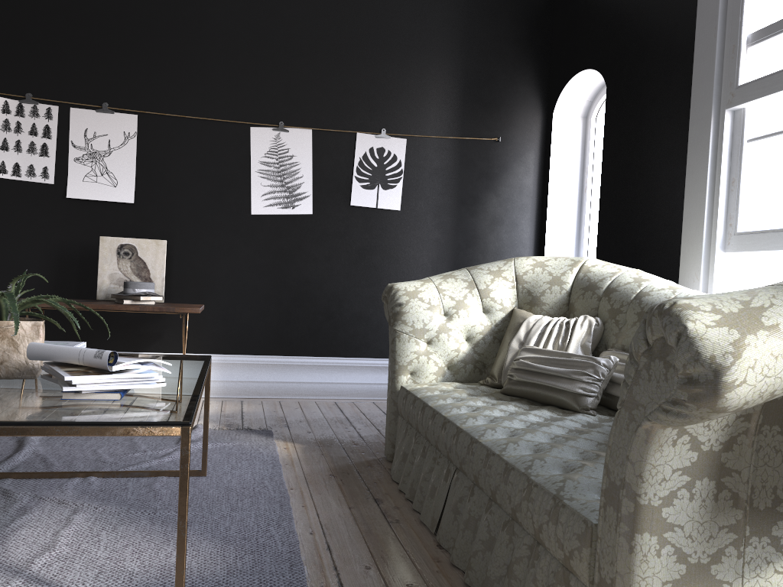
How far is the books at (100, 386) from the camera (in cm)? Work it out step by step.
Endpoints: (51, 381), (165, 382)
Actual size ≈ 34.5 cm
Size in the image = √((165 − 51)² + (382 − 381)²) = 114 px
Focal length ≈ 680 px
Distance from the camera = focal length × actual size ÷ size in the image = 680 × 34.5 ÷ 114 = 205.8 cm
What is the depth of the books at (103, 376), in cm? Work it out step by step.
Endpoints: (44, 370), (164, 380)
Actual size ≈ 36.4 cm
Size in the image = √((164 − 44)² + (380 − 370)²) = 120 px
Distance from the camera = focal length × actual size ÷ size in the image = 680 × 36.4 ÷ 120 = 206.3 cm
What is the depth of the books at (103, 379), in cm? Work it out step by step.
Endpoints: (44, 379), (165, 379)
Actual size ≈ 36.8 cm
Size in the image = 165 − 44 = 121 px
Distance from the camera = focal length × actual size ÷ size in the image = 680 × 36.8 ÷ 121 = 206.8 cm
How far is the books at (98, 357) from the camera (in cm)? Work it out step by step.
Endpoints: (26, 351), (170, 371)
Actual size ≈ 45.2 cm
Size in the image = √((170 − 26)² + (371 − 351)²) = 145 px
Distance from the camera = focal length × actual size ÷ size in the image = 680 × 45.2 ÷ 145 = 212.0 cm
